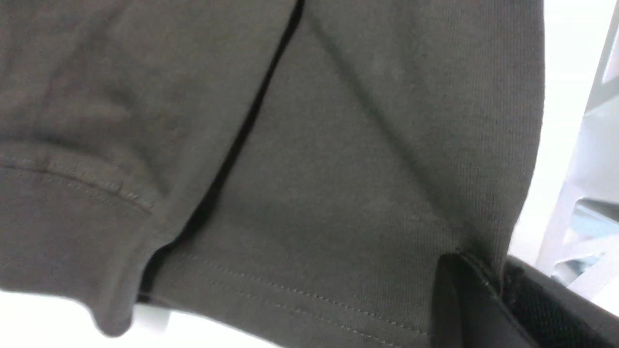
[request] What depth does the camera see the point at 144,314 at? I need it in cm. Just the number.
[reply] 20.9
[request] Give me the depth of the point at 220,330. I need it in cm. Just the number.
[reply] 21.2
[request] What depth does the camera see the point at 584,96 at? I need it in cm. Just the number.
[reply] 20.0
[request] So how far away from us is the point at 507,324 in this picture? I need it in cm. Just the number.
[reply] 8.8
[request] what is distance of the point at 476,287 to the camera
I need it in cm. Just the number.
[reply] 9.8
